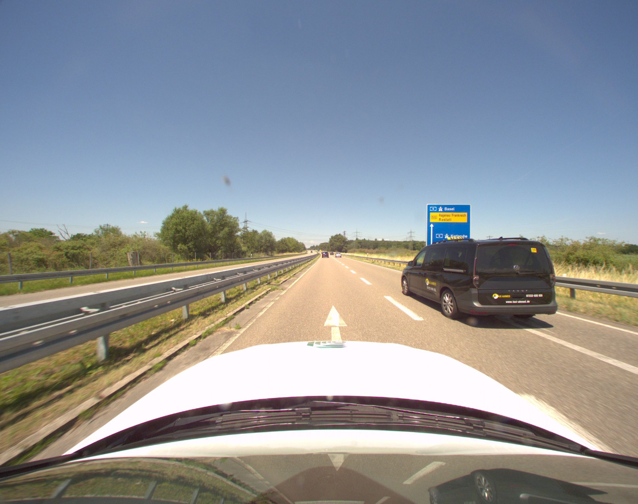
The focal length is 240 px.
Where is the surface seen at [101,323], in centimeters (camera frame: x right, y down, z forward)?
(-292, 95, 314)

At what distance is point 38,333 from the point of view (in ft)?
7.86

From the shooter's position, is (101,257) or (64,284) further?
(101,257)

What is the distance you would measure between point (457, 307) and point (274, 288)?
267 inches

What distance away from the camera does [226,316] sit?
17.9 ft

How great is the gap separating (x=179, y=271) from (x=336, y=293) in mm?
17586

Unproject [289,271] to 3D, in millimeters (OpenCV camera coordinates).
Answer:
(-2574, 1548, 18284)

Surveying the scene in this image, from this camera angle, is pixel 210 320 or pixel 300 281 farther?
pixel 300 281

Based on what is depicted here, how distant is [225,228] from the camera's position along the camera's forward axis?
58.0 metres

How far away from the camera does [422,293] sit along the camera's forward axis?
273 inches

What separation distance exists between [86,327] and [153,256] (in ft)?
119

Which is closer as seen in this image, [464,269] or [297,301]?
[464,269]

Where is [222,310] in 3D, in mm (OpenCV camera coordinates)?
(-2497, 1457, 5886)

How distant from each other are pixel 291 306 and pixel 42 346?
4711 mm

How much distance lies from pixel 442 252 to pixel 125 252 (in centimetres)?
3719

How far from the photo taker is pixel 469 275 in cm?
467

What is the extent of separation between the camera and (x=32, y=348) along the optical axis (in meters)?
2.36

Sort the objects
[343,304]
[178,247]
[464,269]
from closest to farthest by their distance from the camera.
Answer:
1. [464,269]
2. [343,304]
3. [178,247]

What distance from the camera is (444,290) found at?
18.1 ft

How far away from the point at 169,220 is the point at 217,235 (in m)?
10.6

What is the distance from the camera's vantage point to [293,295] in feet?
27.4

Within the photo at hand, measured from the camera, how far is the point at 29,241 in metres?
26.3

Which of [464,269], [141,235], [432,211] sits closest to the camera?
[464,269]
